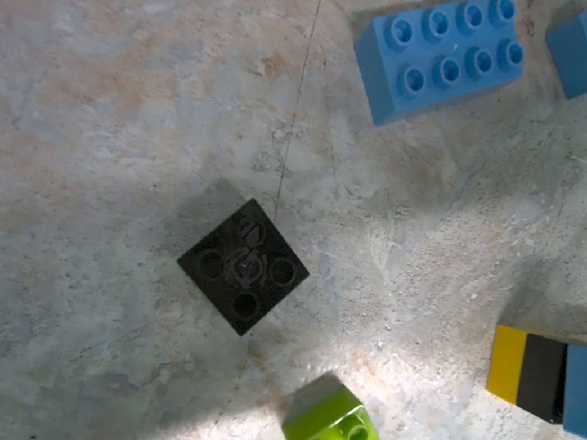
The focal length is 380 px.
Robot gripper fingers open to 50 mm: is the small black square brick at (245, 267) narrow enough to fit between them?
Yes
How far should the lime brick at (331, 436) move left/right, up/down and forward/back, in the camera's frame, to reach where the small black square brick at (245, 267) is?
Left 28 mm, then up 59 mm, then back 17 mm
